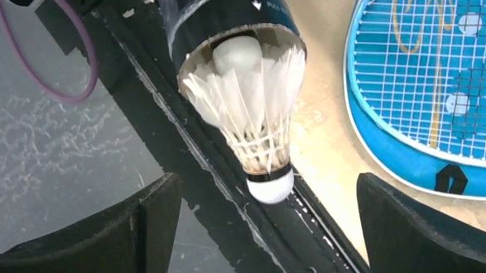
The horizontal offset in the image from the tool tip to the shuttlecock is 1 cm to the left.
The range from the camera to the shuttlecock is 16 cm.
